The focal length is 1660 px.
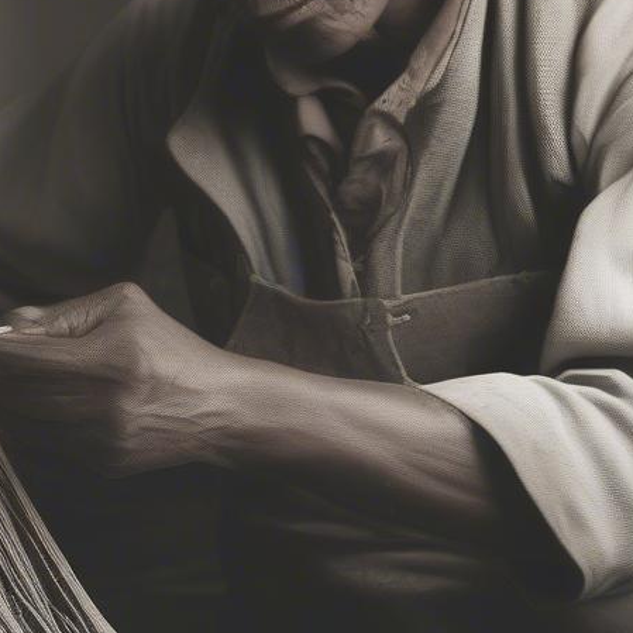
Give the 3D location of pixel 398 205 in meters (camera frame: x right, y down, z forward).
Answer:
(0.06, -0.08, 1.25)

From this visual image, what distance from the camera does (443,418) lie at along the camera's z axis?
112 centimetres

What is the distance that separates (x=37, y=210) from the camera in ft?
4.63

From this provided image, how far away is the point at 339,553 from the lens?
133cm

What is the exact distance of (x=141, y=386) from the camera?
1074 millimetres

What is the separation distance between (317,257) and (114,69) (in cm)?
26

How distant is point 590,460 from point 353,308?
243 mm

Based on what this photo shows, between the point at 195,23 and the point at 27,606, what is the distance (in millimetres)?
496

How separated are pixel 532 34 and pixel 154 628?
1.97 feet

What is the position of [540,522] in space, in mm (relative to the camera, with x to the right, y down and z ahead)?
(148, 135, 1123)

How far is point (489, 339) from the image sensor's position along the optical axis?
1245mm

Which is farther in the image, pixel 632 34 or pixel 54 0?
pixel 54 0

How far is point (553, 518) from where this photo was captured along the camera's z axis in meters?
1.11

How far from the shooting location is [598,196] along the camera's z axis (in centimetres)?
115

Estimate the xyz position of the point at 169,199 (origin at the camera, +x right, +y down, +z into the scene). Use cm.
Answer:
(-12, -10, 141)

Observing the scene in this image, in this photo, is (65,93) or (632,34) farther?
(65,93)

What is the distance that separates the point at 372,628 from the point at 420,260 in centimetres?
29

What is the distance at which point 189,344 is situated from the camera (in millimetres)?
1095

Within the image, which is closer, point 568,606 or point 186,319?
point 568,606

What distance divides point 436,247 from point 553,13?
195 mm

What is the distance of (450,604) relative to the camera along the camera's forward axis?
1.30 m
